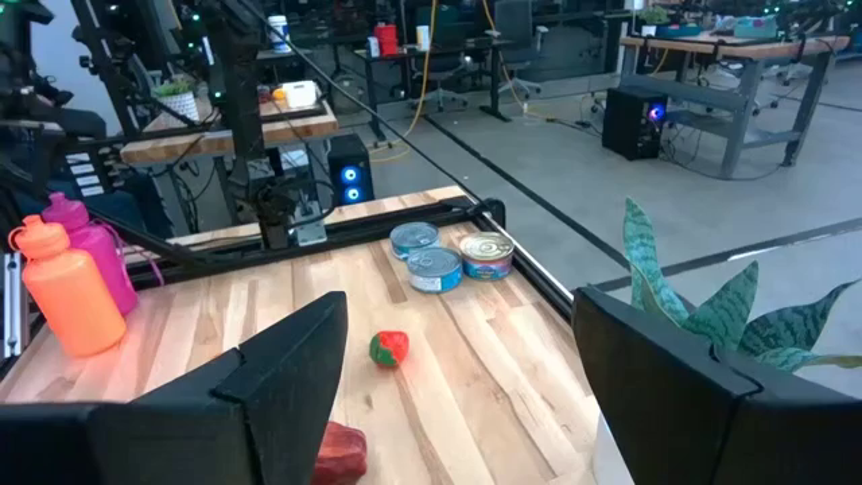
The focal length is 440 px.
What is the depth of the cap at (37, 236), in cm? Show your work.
Physical size ≈ 4.9 cm
Endpoints: (25, 225), (55, 253)
Apparent size = √((55 - 25)² + (253 - 225)²) = 41 px
Distance = focal length · physical size / apparent size = 440 · 4.9 / 41 = 52.6 cm
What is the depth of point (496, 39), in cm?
469.5
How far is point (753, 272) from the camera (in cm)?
29.7
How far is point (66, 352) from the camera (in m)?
0.606
